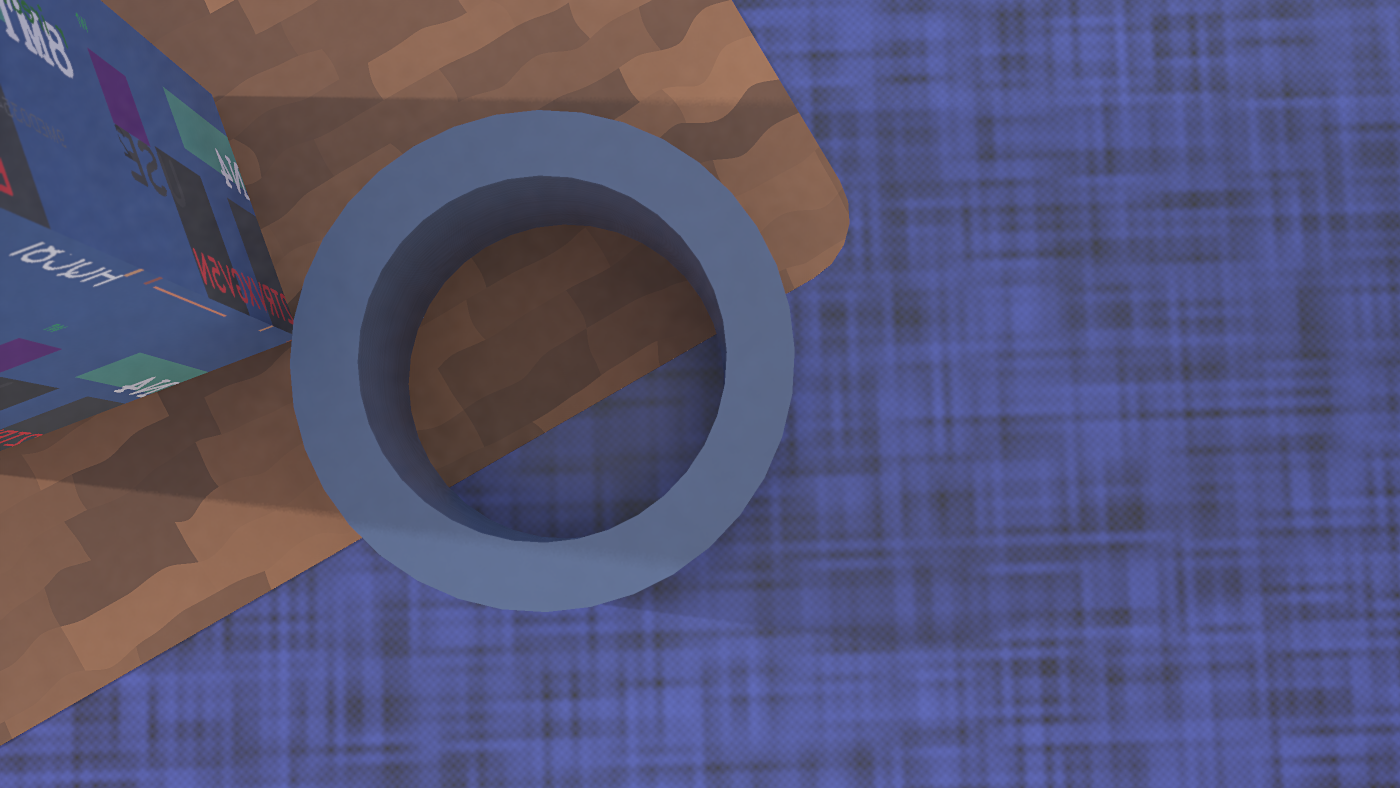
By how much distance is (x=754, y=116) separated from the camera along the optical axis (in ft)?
1.092

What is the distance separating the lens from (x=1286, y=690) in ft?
1.052

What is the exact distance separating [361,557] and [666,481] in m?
0.075

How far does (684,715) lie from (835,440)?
7.4 centimetres

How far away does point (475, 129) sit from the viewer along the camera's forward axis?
0.284 m

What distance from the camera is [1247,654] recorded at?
321 millimetres

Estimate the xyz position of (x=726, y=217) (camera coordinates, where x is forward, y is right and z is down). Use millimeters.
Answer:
(282, 5, -37)

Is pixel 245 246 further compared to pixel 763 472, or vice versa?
pixel 245 246

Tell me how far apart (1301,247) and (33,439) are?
1.016 feet

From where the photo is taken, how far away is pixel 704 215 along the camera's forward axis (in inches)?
11.10

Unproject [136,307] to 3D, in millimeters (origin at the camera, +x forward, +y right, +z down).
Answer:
(257, -106, -16)

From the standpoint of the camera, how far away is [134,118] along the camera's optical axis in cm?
26.5

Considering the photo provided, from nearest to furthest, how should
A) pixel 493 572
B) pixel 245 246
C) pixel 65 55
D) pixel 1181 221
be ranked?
pixel 65 55, pixel 493 572, pixel 245 246, pixel 1181 221

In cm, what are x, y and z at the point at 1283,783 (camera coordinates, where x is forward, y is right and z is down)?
(31.9, 13.7, 9.1)

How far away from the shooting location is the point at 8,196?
193mm

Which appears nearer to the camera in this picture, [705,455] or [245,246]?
[705,455]

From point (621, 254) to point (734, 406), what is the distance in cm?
6.8

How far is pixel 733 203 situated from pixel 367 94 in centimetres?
10.8

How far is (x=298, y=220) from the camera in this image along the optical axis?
1.087 ft

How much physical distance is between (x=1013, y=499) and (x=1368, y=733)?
3.89 inches

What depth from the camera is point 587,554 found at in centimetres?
27.6

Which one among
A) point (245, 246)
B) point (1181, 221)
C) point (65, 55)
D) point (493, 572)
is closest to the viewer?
point (65, 55)
